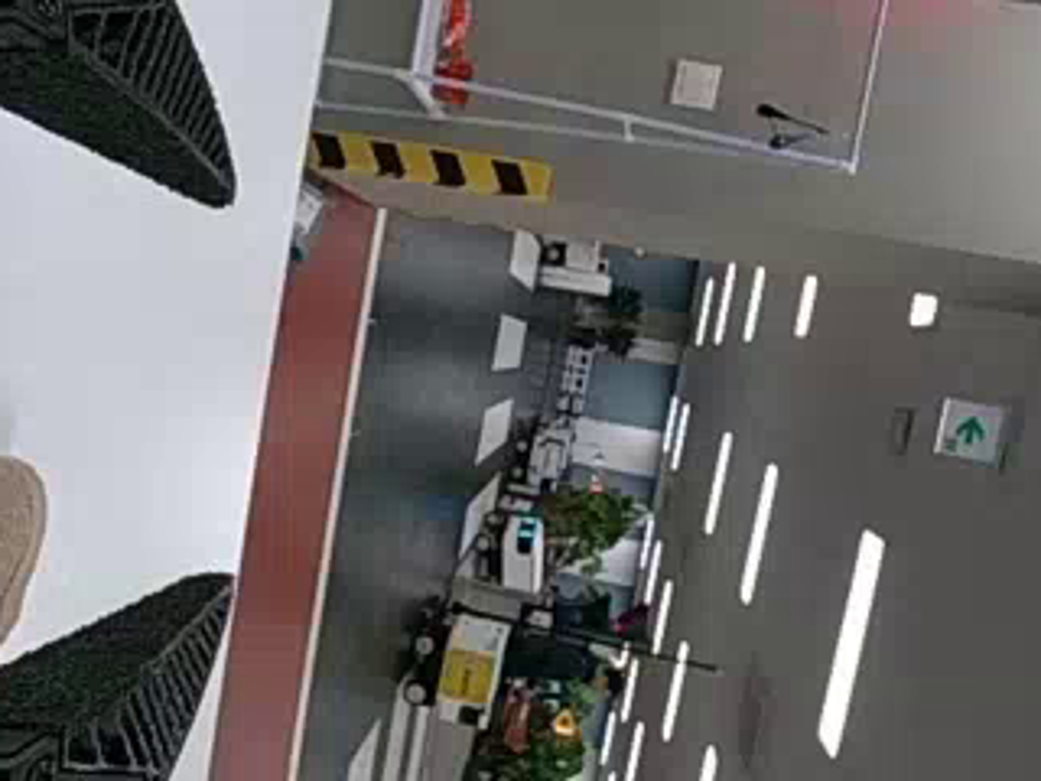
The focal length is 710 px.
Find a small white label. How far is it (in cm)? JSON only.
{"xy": [974, 421], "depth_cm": 276.5}
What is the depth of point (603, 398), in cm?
1372.1
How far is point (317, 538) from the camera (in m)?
3.121
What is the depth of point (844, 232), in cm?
193.8
